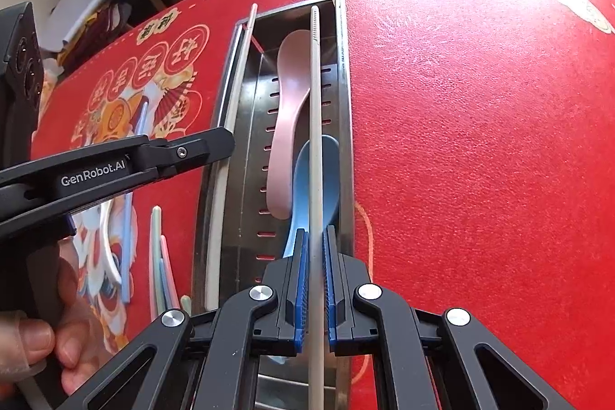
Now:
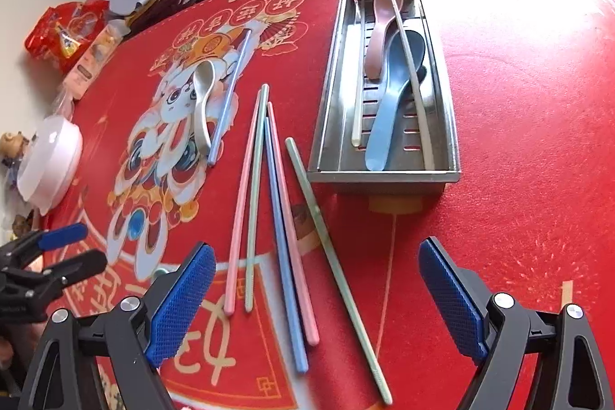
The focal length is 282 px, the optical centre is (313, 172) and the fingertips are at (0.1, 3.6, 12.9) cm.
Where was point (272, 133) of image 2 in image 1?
[168, 284]
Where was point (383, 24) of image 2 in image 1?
[292, 108]
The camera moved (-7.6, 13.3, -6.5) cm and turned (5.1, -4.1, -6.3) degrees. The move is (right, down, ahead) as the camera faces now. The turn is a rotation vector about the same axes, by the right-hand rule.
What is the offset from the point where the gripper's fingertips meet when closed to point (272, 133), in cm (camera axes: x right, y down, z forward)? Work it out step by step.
Match in image 1: (168, 284)
Lens distortion: too large to triangulate
Depth by eye: about 26.0 cm
Right of the camera = (x - centre x) * depth / focal length = (272 - 313) * 26.0 / 282 = -3.8 cm
Down from the camera = (y - centre y) * depth / focal length = (133 - 172) * 26.0 / 282 = -3.6 cm
From the fingertips = (right, down, depth) - fingertips = (-3.8, -3.6, 26.0) - (0.1, 3.6, 12.9) = (-3.9, -7.2, 13.1) cm
Would the fingertips close on that exact spot? no
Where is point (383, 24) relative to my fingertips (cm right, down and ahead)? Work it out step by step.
Match in image 1: (292, 108)
Lens distortion: too large to triangulate
Depth by eye: about 26.1 cm
Right of the camera: about 7.4 cm
Down from the camera: about -15.6 cm
From the fingertips = (right, down, depth) - fingertips = (7.4, -15.6, 26.1) - (0.1, 3.6, 12.9) = (7.3, -19.2, 13.2) cm
Would the fingertips close on that exact spot? no
